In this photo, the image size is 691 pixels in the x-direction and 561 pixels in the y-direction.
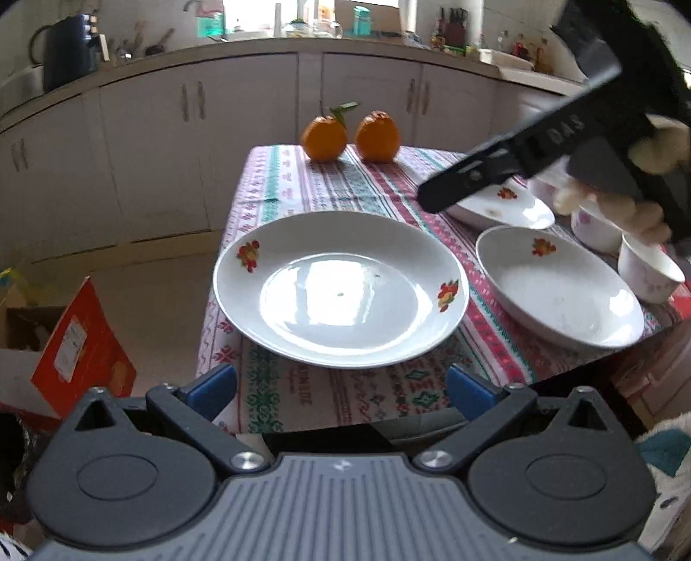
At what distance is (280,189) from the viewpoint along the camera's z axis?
0.411 meters

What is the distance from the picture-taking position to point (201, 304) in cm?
105.7

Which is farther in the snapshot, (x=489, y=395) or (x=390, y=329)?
(x=390, y=329)

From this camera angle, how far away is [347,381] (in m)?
0.184

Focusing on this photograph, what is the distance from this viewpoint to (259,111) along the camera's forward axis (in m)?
0.976

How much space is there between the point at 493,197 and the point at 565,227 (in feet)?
0.422

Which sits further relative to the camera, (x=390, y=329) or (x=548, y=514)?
(x=390, y=329)

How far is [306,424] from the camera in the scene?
0.162m

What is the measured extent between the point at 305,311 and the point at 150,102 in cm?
110.3

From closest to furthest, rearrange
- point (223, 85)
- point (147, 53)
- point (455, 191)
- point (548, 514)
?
point (548, 514) → point (455, 191) → point (223, 85) → point (147, 53)

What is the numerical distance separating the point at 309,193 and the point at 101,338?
0.621m

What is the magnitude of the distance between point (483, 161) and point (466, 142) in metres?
1.318

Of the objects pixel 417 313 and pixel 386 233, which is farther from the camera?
pixel 386 233

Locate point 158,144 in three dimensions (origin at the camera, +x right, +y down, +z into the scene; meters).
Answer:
(-0.664, -0.527, 0.937)

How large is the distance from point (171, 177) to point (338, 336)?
1133 mm

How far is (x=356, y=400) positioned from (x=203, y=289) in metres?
1.072

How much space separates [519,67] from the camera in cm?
99.8

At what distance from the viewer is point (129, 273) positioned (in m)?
1.145

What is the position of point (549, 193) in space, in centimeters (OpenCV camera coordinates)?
(31.9, -14.9, 40.7)

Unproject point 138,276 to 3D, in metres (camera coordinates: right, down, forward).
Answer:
(-0.839, -0.056, 1.136)

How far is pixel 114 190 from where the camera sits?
0.981 m

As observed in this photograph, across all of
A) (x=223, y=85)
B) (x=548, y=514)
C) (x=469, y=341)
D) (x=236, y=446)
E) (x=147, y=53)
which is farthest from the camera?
(x=147, y=53)

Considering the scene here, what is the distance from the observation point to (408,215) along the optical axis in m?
0.373
